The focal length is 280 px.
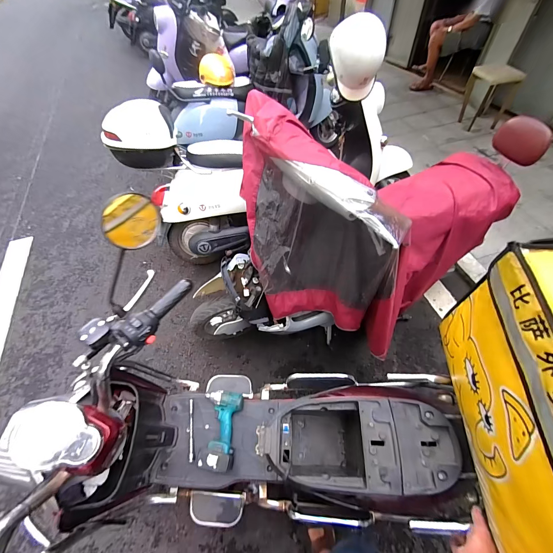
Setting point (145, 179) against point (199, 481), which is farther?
point (145, 179)

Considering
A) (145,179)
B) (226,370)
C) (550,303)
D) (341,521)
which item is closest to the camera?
(550,303)

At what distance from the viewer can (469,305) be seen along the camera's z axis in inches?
23.77

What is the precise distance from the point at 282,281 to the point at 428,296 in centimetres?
104.6

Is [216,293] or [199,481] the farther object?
[216,293]

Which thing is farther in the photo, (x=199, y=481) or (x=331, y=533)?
(x=331, y=533)

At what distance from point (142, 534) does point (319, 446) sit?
0.787m

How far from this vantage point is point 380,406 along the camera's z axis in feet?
2.501

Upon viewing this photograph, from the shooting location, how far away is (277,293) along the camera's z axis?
1084 millimetres

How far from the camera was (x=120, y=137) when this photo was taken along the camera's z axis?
1213mm

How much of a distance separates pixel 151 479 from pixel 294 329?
2.371 ft

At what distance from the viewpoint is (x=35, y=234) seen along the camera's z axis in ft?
6.701

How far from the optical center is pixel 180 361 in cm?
148.9

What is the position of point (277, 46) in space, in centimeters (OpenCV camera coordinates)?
(0.6, -151.4, 185.5)

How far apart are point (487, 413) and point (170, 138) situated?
4.881 feet

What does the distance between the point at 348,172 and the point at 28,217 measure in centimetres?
249.8

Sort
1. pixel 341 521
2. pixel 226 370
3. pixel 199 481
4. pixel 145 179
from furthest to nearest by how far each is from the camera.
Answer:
pixel 145 179 → pixel 226 370 → pixel 199 481 → pixel 341 521

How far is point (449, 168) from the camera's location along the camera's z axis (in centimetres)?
114.3

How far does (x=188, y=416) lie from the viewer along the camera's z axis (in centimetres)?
103.4

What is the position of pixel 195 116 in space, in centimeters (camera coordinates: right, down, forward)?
(-59.2, -116.8, 206.3)

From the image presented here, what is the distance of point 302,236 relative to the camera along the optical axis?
0.907 m

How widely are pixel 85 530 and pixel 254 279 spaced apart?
849 mm

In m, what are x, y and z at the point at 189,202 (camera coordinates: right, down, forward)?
(-0.452, -0.385, 1.471)
